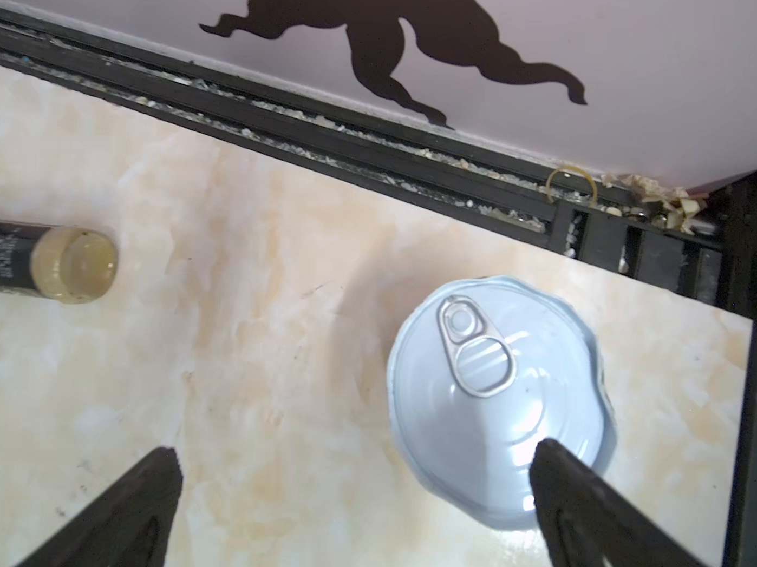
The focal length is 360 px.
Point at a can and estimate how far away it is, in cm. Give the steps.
Position in the image: (496, 363)
Opposite edges: (412, 470), (585, 323)
Span in pixels = √((585 − 412)² + (470 − 323)²) = 227 px
True span ≈ 7.5 cm
Depth = focal length × true span / span in pixels = 360 × 7.5 / 227 = 11.9 cm
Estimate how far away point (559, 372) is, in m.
0.124
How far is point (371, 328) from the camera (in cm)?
19.0
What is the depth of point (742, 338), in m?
0.173
